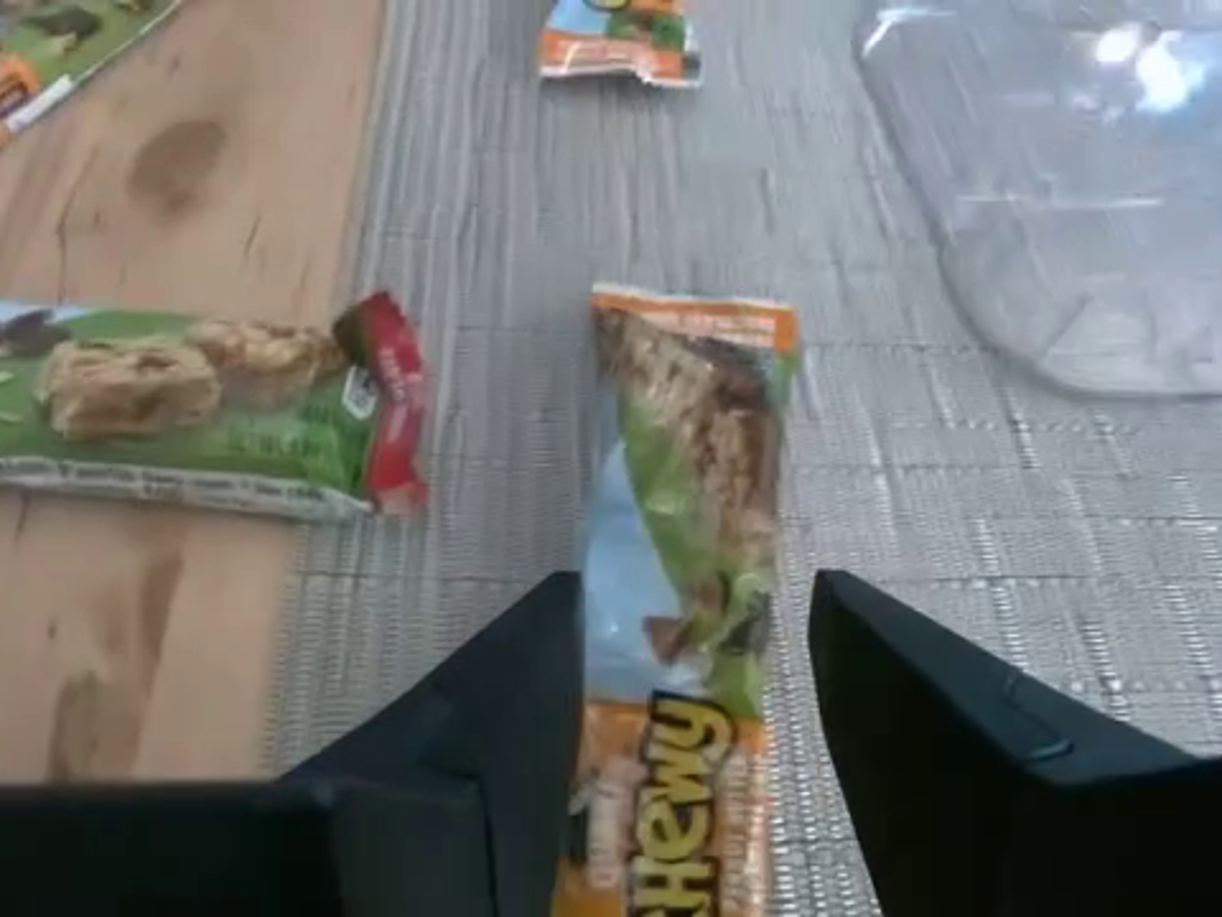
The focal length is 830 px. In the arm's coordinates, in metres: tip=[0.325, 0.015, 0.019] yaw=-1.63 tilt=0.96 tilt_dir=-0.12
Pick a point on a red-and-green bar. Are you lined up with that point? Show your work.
Red-and-green bar: at (95, 396)
Spot straight below the gripper: (683, 645)
Error right in the image ≈ -0.094 m
Error up in the image ≈ 0.037 m
Image right, in the arm's axes = (cos(yaw), sin(yaw)) = (cos(-1.63), sin(-1.63)) = (-0.059, -0.998)
Image up, in the arm's axes = (-sin(yaw), cos(yaw)) = (0.998, -0.059)
Move = error right × image right + error up × image up = -0.094 × (-0.059, -0.998) + 0.037 × (0.998, -0.059) = (0.042, 0.092) m
New position = tip + move = (0.325, 0.015) + (0.042, 0.092) = (0.367, 0.107) m
Length of the move = √(0.042² + 0.092²) = 0.101 m
Lined up (within 0.02 m)? 0.101 ≥ 0.02, so no
